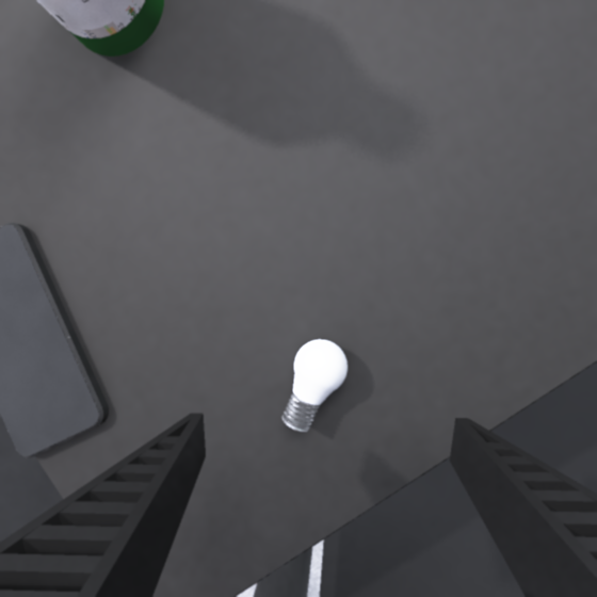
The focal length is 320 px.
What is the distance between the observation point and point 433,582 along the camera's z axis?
0.31 m

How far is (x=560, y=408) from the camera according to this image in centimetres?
39.6

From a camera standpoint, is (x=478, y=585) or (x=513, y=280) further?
(x=478, y=585)

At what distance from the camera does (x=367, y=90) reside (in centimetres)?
18.5

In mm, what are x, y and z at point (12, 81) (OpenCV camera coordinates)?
(-193, -146, 217)

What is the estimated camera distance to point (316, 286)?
0.19 meters

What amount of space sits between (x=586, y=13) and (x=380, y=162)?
0.13m

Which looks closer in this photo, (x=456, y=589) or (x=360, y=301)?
(x=360, y=301)

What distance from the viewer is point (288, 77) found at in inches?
7.54

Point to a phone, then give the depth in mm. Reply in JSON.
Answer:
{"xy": [39, 355], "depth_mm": 208}

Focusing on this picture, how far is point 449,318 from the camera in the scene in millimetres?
182

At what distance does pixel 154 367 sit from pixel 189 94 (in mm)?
173

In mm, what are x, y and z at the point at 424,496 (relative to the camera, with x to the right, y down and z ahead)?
(164, 257, 418)

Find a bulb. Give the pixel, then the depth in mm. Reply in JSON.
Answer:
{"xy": [313, 382], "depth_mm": 165}

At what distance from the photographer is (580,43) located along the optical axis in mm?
170

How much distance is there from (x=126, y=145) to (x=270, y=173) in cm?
9.7

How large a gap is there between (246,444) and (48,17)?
1.006 feet

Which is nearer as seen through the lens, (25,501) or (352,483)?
(352,483)

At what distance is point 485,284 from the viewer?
17.9 centimetres
